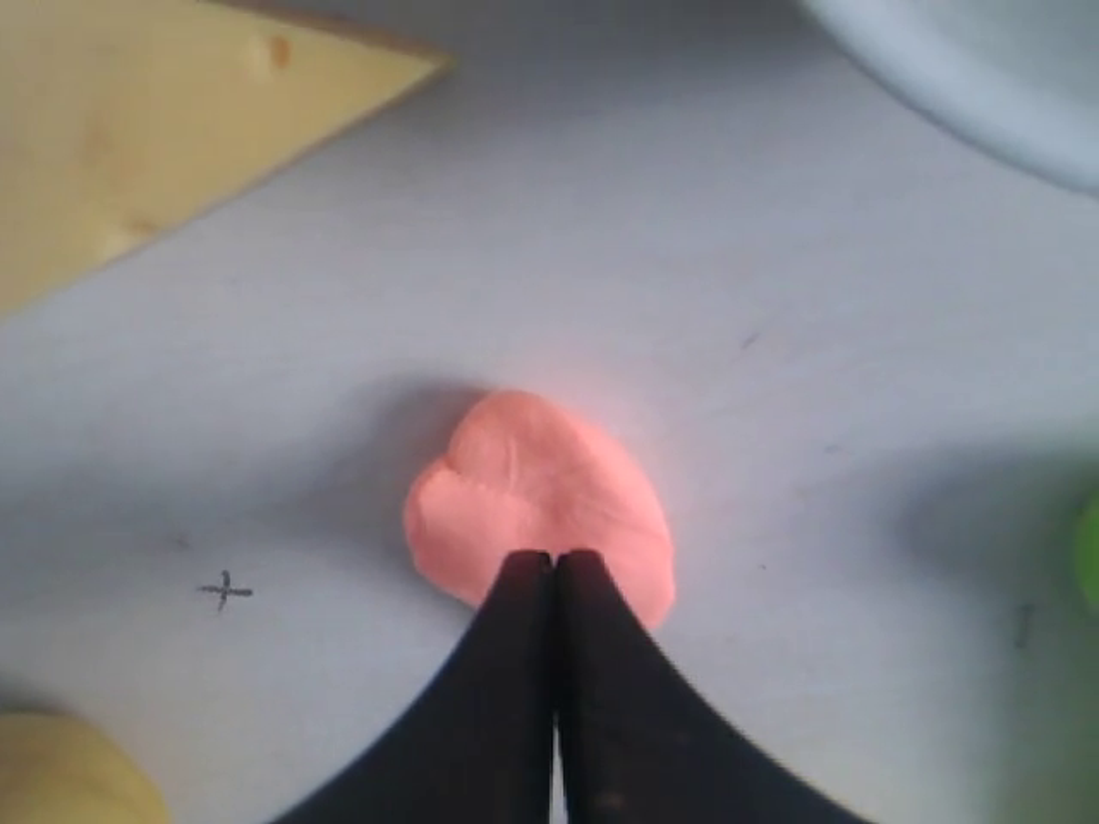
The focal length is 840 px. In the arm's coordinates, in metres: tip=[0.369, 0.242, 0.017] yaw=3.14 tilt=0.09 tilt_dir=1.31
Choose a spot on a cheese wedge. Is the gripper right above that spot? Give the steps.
Cheese wedge: at (146, 110)
Going straight down, the gripper lands at: (557, 534)
Offset right in the picture ≈ -0.051 m
Offset up in the picture ≈ 0.067 m
Picture right, in the arm's axes = (cos(yaw), sin(yaw)) = (cos(3.14), sin(3.14)) = (-1.000, 0.002)
Picture up, in the arm's axes = (-sin(yaw), cos(yaw)) = (-0.002, -1.000)
Move = offset right × picture right + offset up × picture up = -0.051 × (-1.000, 0.002) + 0.067 × (-0.002, -1.000) = (0.051, -0.067) m
Target = tip + move = (0.369, 0.242) + (0.051, -0.067) = (0.420, 0.175) m
Length of the move = √(0.051² + (-0.067)²) = 0.084 m
Lined up (within 0.02 m)? 0.084 ≥ 0.02, so no
